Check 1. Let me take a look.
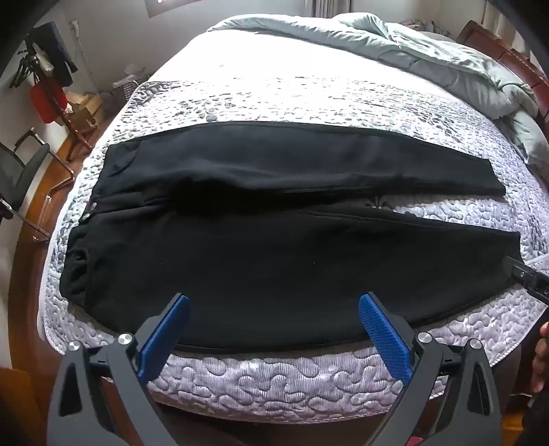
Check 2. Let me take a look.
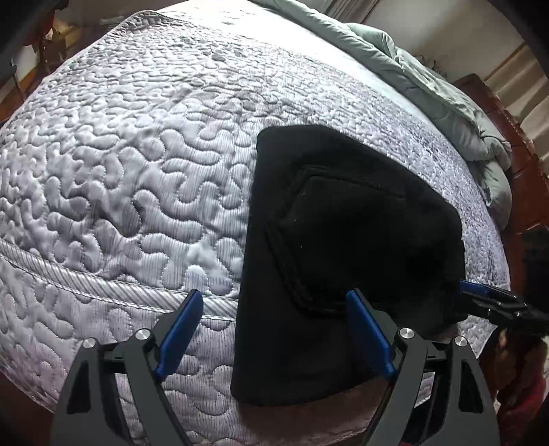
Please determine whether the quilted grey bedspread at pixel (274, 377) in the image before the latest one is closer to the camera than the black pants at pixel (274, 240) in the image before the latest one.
Yes
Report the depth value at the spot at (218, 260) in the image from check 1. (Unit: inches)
Around 9.3 inches
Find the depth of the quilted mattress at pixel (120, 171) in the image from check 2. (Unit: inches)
Around 5.2 inches
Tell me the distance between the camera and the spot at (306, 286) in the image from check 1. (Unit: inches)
Around 8.9 inches
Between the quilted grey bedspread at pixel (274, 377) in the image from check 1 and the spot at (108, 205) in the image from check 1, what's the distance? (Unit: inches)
Around 13.7 inches
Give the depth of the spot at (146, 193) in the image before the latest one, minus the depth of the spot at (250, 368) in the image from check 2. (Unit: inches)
5.8 inches
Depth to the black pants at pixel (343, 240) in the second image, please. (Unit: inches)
Around 5.7 inches
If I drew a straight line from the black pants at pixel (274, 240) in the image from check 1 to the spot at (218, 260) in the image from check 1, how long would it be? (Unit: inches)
Around 2.7 inches
